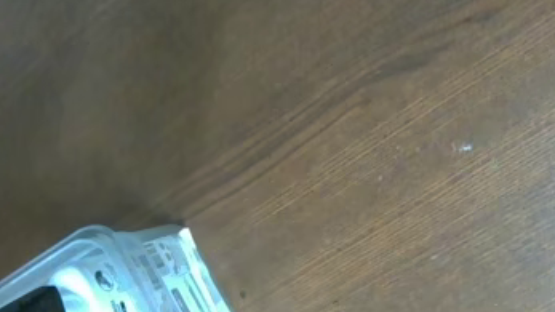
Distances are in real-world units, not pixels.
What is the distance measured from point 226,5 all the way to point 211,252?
0.583ft

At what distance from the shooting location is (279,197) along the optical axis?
0.364 m

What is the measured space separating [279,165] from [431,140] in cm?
10.5

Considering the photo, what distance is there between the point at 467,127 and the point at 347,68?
8.7 cm

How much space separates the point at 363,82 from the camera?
342 mm

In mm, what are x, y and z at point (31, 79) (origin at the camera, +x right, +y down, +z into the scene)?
(-198, -63, 431)

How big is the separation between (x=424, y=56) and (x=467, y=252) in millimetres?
128

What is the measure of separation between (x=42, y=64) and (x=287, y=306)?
271mm

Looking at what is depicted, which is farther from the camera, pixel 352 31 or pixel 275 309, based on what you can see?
pixel 275 309

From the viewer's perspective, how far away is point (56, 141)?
0.424m

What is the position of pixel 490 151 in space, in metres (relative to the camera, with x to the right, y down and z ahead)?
(0.134, -0.003, 0.317)

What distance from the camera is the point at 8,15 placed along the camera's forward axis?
438 millimetres

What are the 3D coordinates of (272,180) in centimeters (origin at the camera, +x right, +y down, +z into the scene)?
(-0.2, 1.6, 36.5)

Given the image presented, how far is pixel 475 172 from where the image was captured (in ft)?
1.051

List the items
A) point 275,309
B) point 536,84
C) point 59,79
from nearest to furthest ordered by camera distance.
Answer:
point 536,84 < point 275,309 < point 59,79

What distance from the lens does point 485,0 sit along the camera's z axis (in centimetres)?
31.5

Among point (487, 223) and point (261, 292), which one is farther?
point (261, 292)

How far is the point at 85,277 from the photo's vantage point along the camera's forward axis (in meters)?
0.302

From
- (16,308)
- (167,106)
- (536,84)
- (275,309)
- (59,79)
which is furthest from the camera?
(59,79)

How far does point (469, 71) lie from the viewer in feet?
1.047

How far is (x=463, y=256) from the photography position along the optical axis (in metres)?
0.325

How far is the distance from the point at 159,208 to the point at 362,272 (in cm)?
15.6

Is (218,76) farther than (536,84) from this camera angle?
Yes
